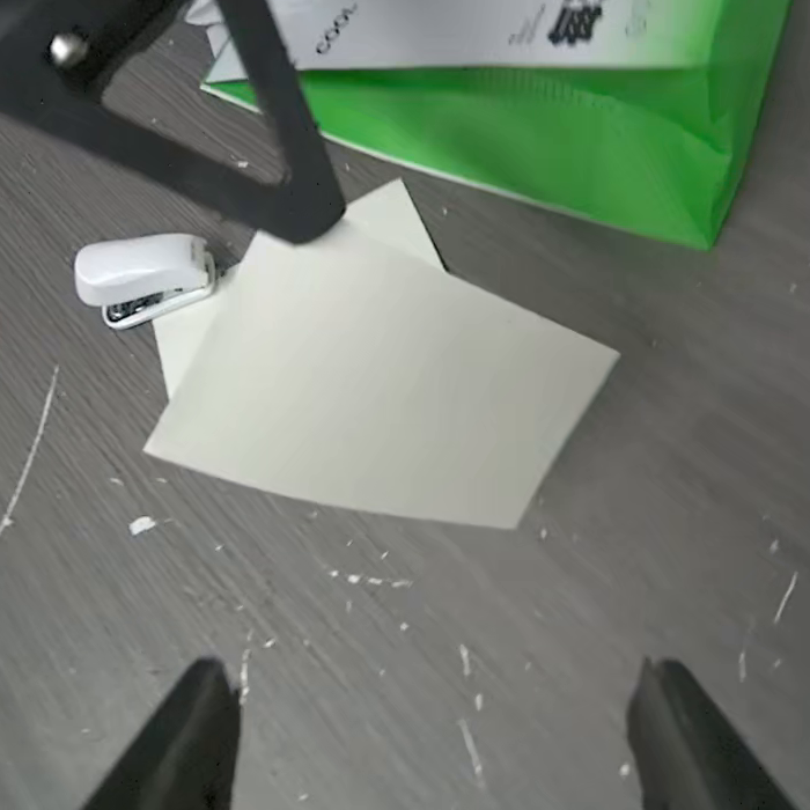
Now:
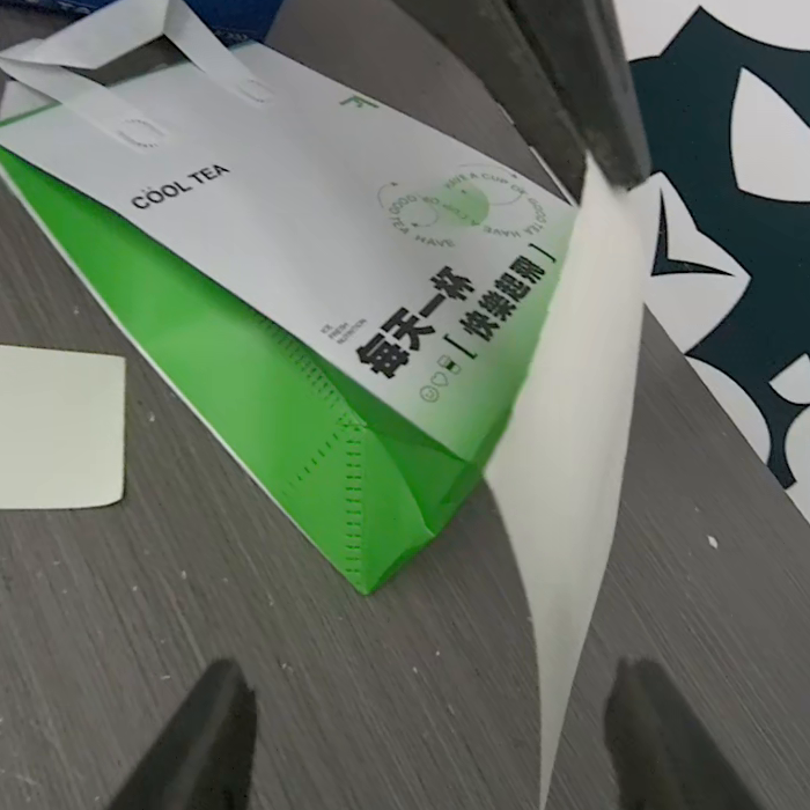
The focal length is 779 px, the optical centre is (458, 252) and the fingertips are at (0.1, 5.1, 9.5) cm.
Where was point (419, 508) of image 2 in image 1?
[700, 139]
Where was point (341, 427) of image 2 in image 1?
[599, 114]
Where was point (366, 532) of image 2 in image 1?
[675, 192]
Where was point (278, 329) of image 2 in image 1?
[478, 69]
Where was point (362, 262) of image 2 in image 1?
out of view
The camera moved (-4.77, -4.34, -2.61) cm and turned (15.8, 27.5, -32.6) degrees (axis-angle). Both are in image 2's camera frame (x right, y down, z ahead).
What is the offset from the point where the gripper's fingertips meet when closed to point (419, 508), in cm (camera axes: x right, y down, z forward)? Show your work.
In image 1: (700, 139)
Lens distortion: small
With the camera's turn undone = (700, 139) rotated by (-15.8, -27.5, 32.6) degrees = (297, 389)
Parallax in x = 297 - 419 = -122 px
Pixels from centre = 297 - 458 = -161 px
Depth = (focal length × move right - pixels from centre × move ahead) / parallax = (779 × (-4.77) - (-161) × (-2.61)) / (-122) = (-3715.83 - 420.21) / (-122) = -4136.04 / (-122) = 33.9 cm
Right of the camera ≈ -1.7 cm
Down from the camera ≈ 10.4 cm
From the fingertips = (right, down, depth) - fingertips = (-1.7, 10.4, 33.9) - (0.1, 5.1, 9.5) = (-1.8, 5.3, 24.4) cm
Between the fingers? no
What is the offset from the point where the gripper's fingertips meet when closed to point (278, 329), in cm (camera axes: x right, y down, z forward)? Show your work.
In image 1: (478, 69)
Lens distortion: small
With the camera's turn undone = (478, 69) rotated by (-15.8, -27.5, 32.6) degrees = (146, 205)
Parallax in x = 146 - 278 = -132 px
Pixels from centre = 146 - 458 = -312 px
Depth = (focal length × move right - pixels from centre × move ahead) / parallax = (779 × (-4.77) - (-312) × (-2.61)) / (-132) = (-3715.83 - 814.32) / (-132) = -4530.15 / (-132) = 34.3 cm
Right of the camera ≈ -7.9 cm
Down from the camera ≈ 3.1 cm
From the fingertips = (right, down, depth) - fingertips = (-7.9, 3.1, 34.3) - (0.1, 5.1, 9.5) = (-8.0, -2.0, 24.8) cm
Between the fingers? no
